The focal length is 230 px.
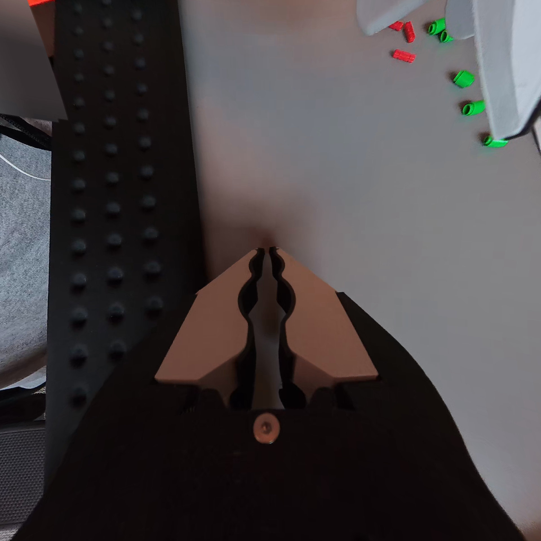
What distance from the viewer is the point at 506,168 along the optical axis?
0.509 feet

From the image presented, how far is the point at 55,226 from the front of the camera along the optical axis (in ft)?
0.482

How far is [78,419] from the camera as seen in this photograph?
12.7 centimetres

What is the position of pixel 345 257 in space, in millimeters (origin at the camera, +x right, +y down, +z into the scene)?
(50, -9, 153)

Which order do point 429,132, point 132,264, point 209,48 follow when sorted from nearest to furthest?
point 132,264
point 429,132
point 209,48

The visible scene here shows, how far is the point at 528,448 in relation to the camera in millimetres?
128

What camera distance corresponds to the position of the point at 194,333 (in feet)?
0.257

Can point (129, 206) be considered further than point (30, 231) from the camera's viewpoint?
No

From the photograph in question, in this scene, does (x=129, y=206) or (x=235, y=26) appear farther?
(x=235, y=26)

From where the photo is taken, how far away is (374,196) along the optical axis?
158mm

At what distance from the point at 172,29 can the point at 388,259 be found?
239 millimetres

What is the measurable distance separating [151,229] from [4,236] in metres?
0.117

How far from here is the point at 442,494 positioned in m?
0.041

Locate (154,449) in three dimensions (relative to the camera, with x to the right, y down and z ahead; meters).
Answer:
(-0.024, 0.037, 0.047)

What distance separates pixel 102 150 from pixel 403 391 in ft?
0.691

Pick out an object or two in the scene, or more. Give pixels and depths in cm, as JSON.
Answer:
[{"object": "grey worktop", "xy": [322, 175], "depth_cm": 16.4}, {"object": "black studded plate", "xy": [111, 204], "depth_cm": 14.7}]

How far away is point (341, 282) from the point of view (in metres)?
0.150

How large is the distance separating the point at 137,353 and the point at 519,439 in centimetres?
20.4
